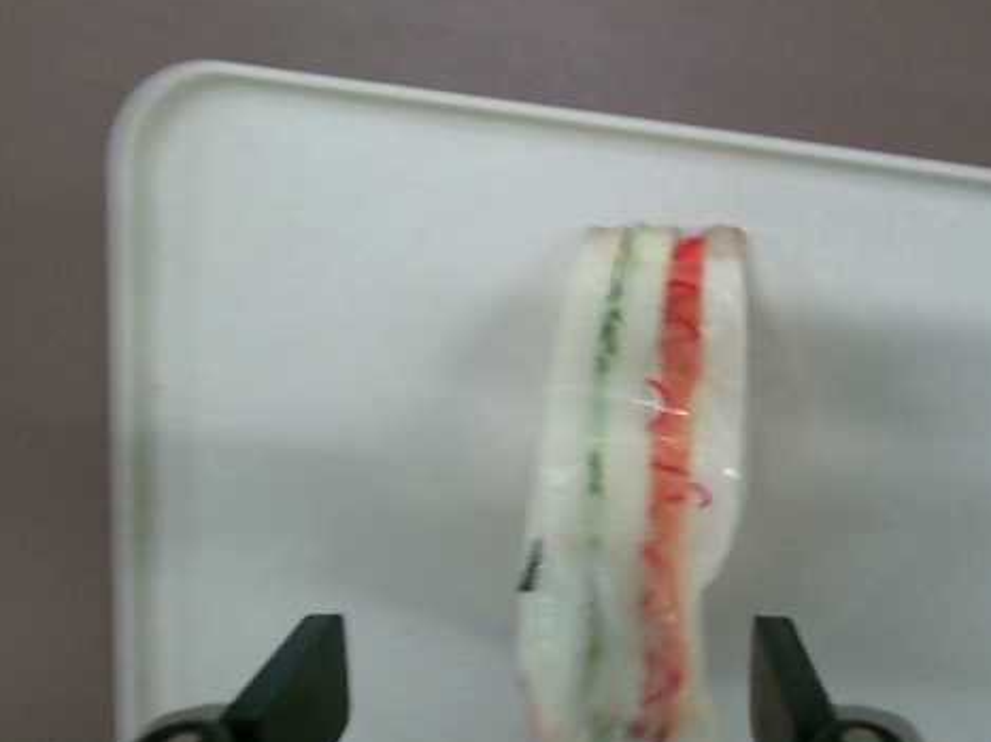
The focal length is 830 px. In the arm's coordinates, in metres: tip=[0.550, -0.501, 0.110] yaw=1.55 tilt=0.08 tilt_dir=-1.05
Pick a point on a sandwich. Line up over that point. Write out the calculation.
Sandwich: at (639, 536)
Going straight down, the gripper lands at: (574, 564)
Gap right in the image: about 0.015 m
Gap up in the image: about 0.006 m
Image right, in the arm's axes = (cos(yaw), sin(yaw)) = (cos(1.55), sin(1.55)) = (0.021, 1.000)
Image up, in the arm's axes = (-sin(yaw), cos(yaw)) = (-1.000, 0.021)
Move = gap right * image right + gap up * image up = 0.015 * (0.021, 1.000) + 0.006 * (-1.000, 0.021) = (-0.006, 0.015) m
Goal = tip + move = (0.550, -0.501) + (-0.006, 0.015) = (0.544, -0.486) m
Length of the move = sqrt((-0.006)^2 + 0.015^2) = 0.016 m
Lined up before moving (within 0.02 m)? 0.016 < 0.02, so yes
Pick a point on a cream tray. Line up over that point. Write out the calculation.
Cream tray: at (313, 322)
Going straight down, the gripper lands at: (574, 564)
Gap right in the image: about -0.091 m
Gap up in the image: about 0.048 m
Image right, in the arm's axes = (cos(yaw), sin(yaw)) = (cos(1.55), sin(1.55)) = (0.021, 1.000)
Image up, in the arm's axes = (-sin(yaw), cos(yaw)) = (-1.000, 0.021)
Move = gap right * image right + gap up * image up = -0.091 * (0.021, 1.000) + 0.048 * (-1.000, 0.021) = (-0.050, -0.090) m
Goal = tip + move = (0.550, -0.501) + (-0.050, -0.090) = (0.500, -0.591) m
Length of the move = sqrt((-0.050)^2 + (-0.090)^2) = 0.103 m
Lined up before moving (within 0.02 m)? 0.103 >= 0.02, so no
